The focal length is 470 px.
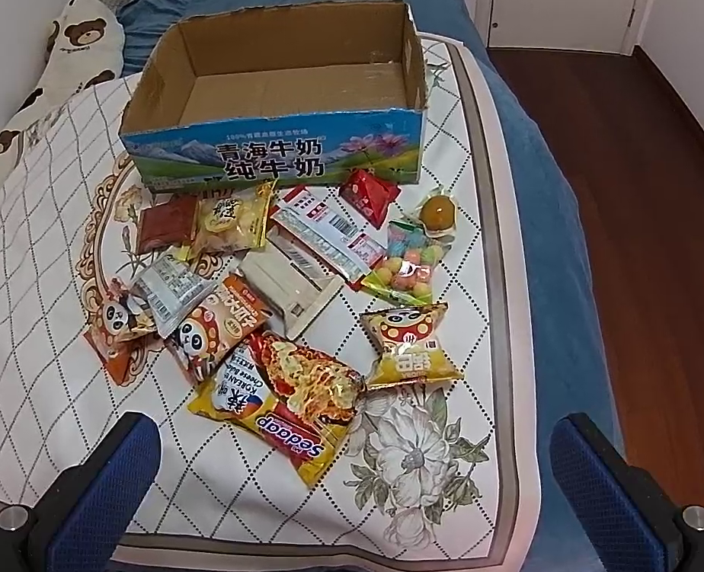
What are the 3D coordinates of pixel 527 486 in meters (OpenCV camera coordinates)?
(0.160, 0.183, 0.382)

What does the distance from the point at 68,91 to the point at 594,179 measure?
1.82m

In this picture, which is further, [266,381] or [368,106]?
[368,106]

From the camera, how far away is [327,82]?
2.004 ft

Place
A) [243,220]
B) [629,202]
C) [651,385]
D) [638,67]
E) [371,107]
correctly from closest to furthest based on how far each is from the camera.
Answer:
[243,220]
[371,107]
[651,385]
[629,202]
[638,67]

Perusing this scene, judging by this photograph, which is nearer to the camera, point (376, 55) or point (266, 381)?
point (266, 381)

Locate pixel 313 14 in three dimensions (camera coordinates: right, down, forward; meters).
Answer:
(-0.052, -0.367, 0.563)

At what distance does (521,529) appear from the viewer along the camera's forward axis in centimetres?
38.0

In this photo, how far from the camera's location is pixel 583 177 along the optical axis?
1.52 meters

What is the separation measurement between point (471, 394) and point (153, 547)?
0.38 m

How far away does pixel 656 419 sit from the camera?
1.06 m

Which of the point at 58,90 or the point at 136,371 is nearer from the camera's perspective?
the point at 136,371

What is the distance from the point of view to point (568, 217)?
49.1 centimetres

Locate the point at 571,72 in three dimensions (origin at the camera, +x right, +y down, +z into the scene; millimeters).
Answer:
(1020, -987, 1863)

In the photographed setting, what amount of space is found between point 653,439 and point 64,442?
1.30 meters

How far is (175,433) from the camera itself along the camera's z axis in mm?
422

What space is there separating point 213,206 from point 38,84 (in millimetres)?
1276

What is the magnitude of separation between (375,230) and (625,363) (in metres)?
1.03

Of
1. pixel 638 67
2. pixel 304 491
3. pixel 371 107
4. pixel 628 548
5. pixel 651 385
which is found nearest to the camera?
pixel 628 548

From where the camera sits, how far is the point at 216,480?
40.5 centimetres

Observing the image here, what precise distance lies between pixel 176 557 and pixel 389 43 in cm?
70.8

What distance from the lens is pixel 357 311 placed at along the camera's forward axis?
0.45 m

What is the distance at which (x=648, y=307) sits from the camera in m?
1.23
